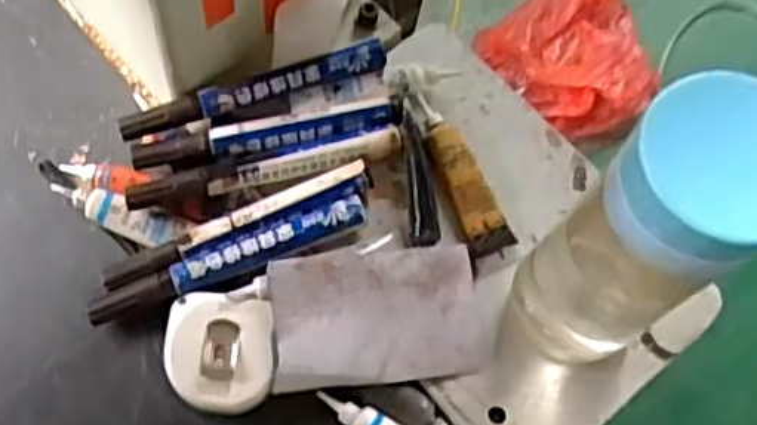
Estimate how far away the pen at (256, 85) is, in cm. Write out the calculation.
Edges: (118, 129), (388, 49)
True span across the line of sight ≈ 17.2 cm
Apparent span = √((388 - 118)² + (129 - 49)²) = 282 px
Focal length ≈ 900 px
Depth = focal length × true span / apparent span = 900 × 17.2 / 282 = 54.9 cm
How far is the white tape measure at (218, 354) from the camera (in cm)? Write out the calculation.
Edges: (218, 292), (218, 414)
True span across the line of sight ≈ 7.0 cm
Apparent span = 414 - 292 = 122 px
Depth = focal length × true span / apparent span = 900 × 7.0 / 122 = 51.6 cm
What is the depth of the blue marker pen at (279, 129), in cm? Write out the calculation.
Edges: (131, 161), (395, 113)
True span across the line of sight ≈ 16.3 cm
Apparent span = √((395 - 131)² + (161 - 113)²) = 268 px
Depth = focal length × true span / apparent span = 900 × 16.3 / 268 = 54.7 cm
